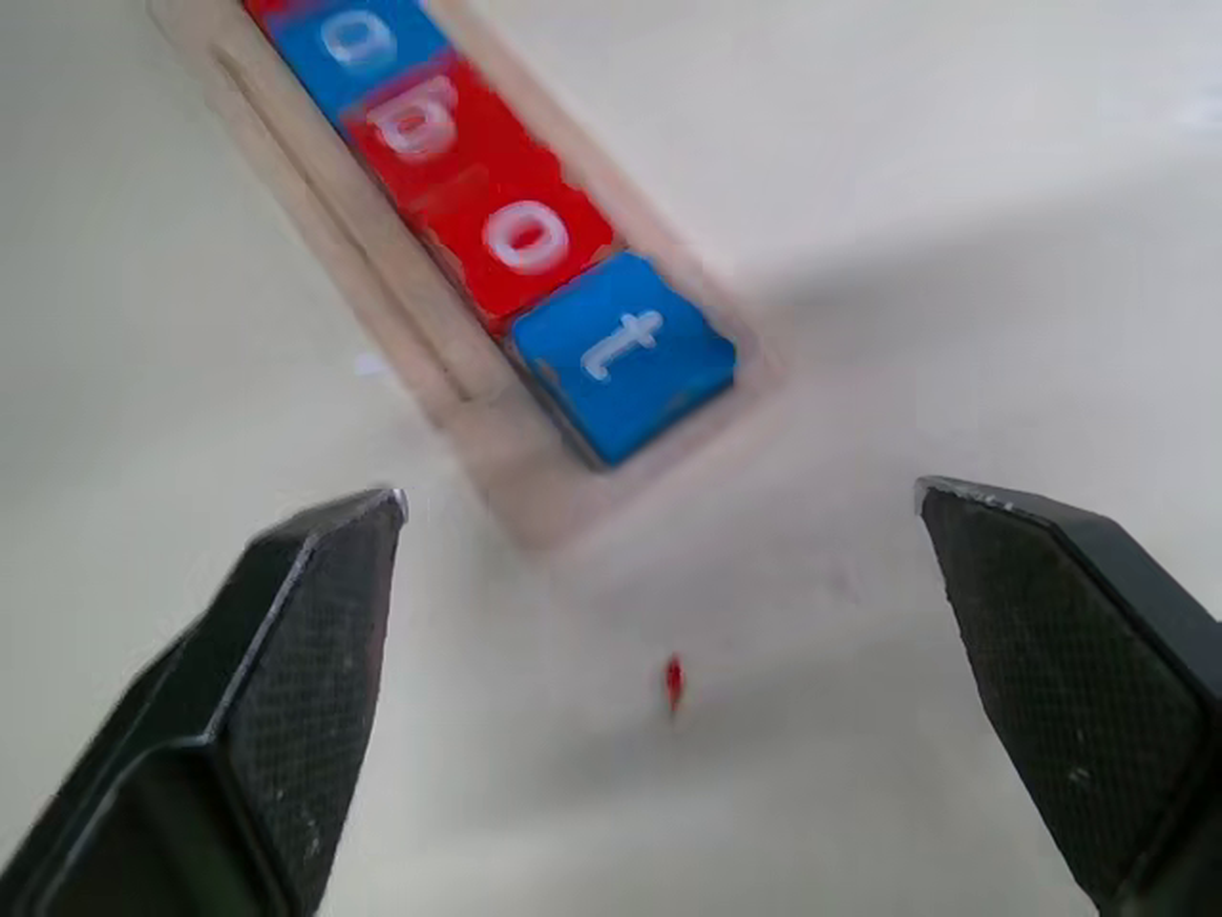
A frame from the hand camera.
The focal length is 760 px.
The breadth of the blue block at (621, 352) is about 3 cm.
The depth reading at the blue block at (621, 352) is 14 cm.
